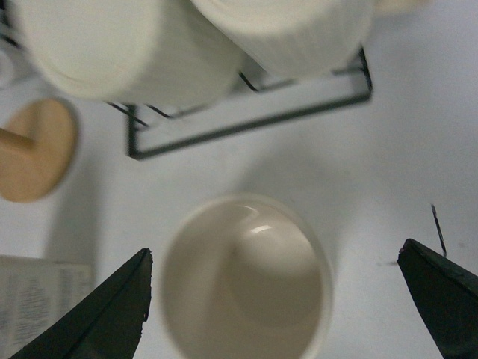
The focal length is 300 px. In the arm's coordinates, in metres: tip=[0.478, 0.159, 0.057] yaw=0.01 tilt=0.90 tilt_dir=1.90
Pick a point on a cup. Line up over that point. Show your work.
Cup: pixel (247, 280)
Spot straight below the gripper: (314, 266)
Gap right in the image: about -0.052 m
Gap up in the image: about -0.010 m
Image right, in the arm's axes = (cos(yaw), sin(yaw)) = (cos(0.01), sin(0.01)) = (1.000, 0.010)
Image up, in the arm's axes = (-sin(yaw), cos(yaw)) = (-0.010, 1.000)
Move = gap right * image right + gap up * image up = -0.052 * (1.000, 0.010) + (-0.010) * (-0.010, 1.000) = (-0.052, -0.011) m
Goal = tip + move = (0.478, 0.159) + (-0.052, -0.011) = (0.426, 0.148) m
Distance to move = sqrt((-0.052)^2 + (-0.011)^2) = 0.053 m
Lined up already (within 0.02 m)? 0.053 >= 0.02, so no
